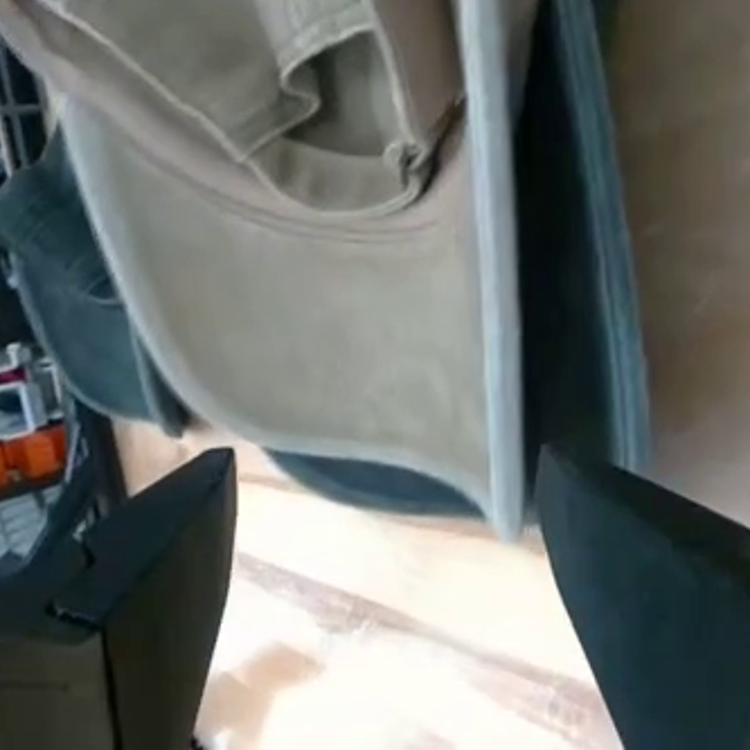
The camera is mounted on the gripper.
Input: Is the tan hat near column 253, row 59 at a distance of less than 60 mm from the tips of the gripper fingers? True or false?
Output: false
